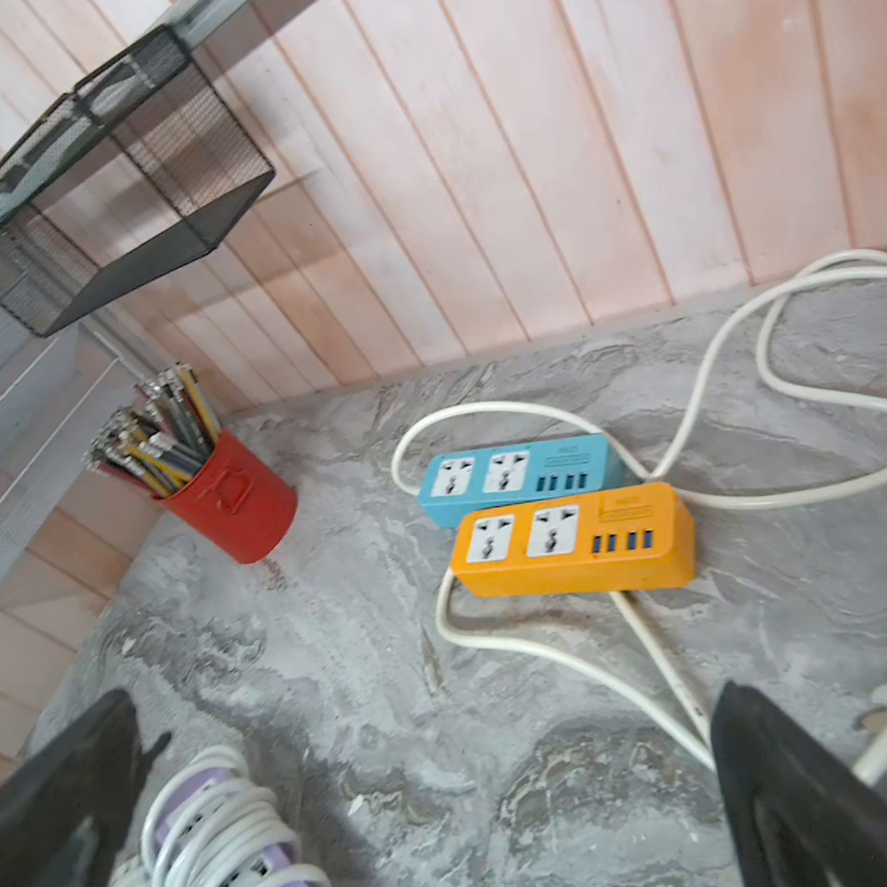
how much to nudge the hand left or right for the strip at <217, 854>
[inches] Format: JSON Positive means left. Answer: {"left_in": 5}
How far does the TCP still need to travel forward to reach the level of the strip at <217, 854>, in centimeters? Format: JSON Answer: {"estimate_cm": 13}
